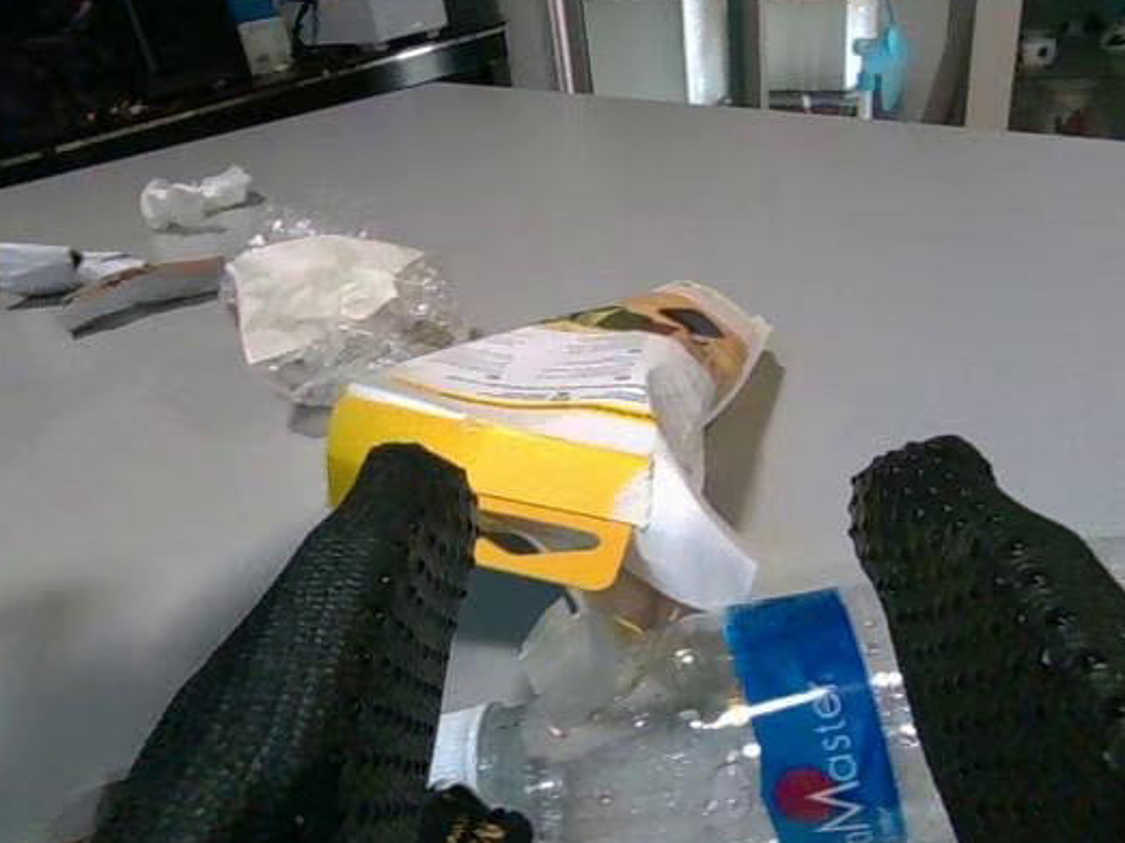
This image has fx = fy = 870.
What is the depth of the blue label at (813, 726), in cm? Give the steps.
True span ≈ 2.2 cm
Endpoints: (758, 739), (876, 713)
Span in the image = sqrt((876 - 758)^2 + (739 - 713)^2) = 121 px
Distance from the camera = focal length * true span / span in the image = 870 * 2.2 / 121 = 15.8 cm
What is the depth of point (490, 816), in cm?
16.7
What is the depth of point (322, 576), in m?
0.072
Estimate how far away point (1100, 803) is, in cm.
6.1
